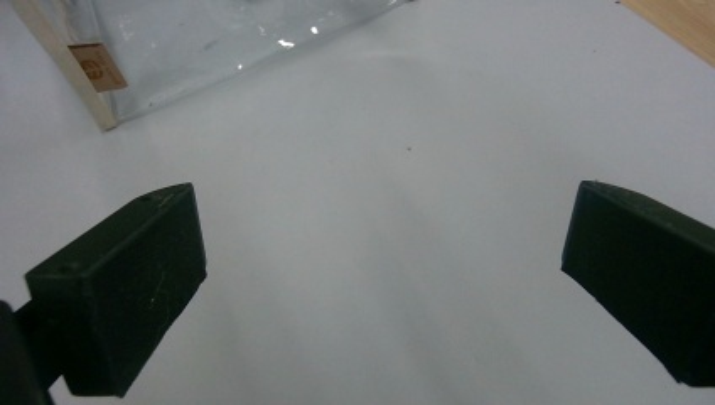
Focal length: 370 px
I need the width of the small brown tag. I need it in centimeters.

1.6 cm

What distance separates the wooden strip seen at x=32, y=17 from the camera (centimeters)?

The wooden strip seen at x=32, y=17 sits about 18.0 cm away.

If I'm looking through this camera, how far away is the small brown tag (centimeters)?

It's 20.6 cm away.

